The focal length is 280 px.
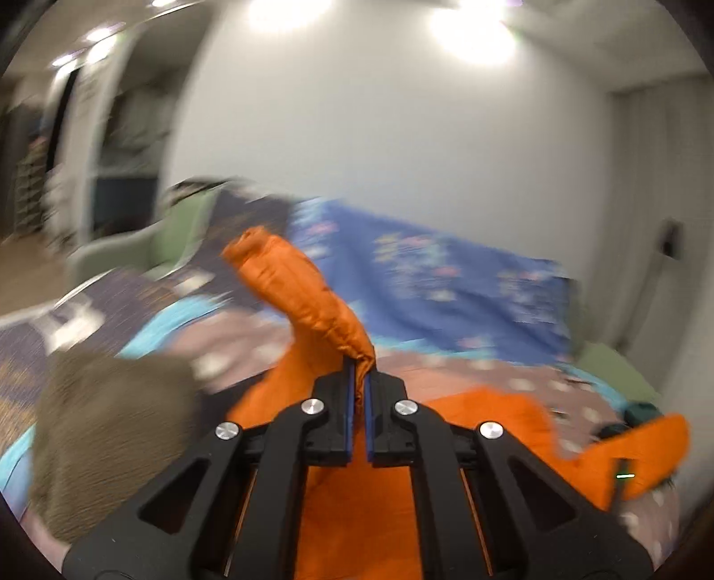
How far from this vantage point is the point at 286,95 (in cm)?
112.9

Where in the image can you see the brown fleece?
(111, 429)

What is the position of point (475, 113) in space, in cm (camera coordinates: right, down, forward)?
(60.1, -89.1, 110.2)

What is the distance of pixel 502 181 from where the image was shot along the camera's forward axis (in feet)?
3.897

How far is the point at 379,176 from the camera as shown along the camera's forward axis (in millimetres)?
1209

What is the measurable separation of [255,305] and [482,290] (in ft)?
3.149

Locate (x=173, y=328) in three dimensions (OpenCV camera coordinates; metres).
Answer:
(-0.439, 0.095, 0.555)

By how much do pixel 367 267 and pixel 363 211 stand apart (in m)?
0.251

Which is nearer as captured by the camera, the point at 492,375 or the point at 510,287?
the point at 492,375

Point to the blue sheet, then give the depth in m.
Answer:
[447, 285], 1.144 m

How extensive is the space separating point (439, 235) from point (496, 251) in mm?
301

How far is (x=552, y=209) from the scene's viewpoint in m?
1.208

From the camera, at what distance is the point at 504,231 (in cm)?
124.9

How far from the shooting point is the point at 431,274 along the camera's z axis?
3.765 feet

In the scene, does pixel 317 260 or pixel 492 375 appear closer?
pixel 492 375

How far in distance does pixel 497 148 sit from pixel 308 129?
0.952m

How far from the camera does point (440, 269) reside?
115.3cm

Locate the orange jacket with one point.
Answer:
[312, 294]

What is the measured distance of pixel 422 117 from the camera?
1.128 meters
